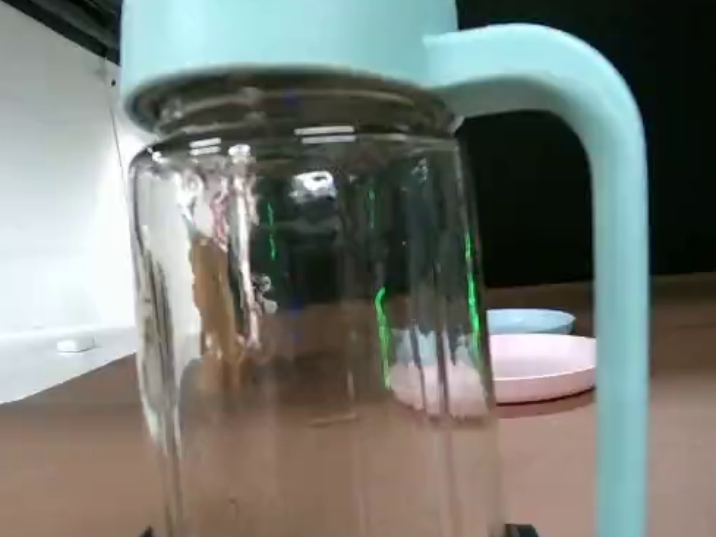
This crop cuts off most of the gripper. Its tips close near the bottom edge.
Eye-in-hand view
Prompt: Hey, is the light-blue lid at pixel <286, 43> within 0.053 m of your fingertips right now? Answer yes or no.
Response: no

